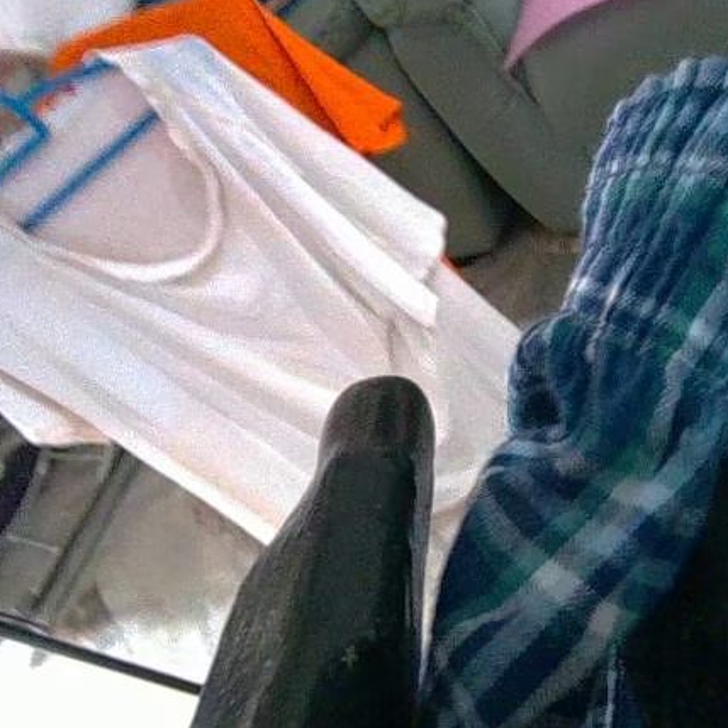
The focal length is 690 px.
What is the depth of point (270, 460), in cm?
80.8
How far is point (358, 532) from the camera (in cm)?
6.4
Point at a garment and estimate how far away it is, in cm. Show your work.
Pixel: (243, 270)
Edges: (119, 443), (337, 142)
Apparent size = √((337 − 119)² + (443 − 142)²) = 372 px
Actual size ≈ 39.2 cm
Depth = focal length × actual size ÷ apparent size = 690 × 39.2 ÷ 372 = 72.7 cm
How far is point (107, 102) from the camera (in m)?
0.581
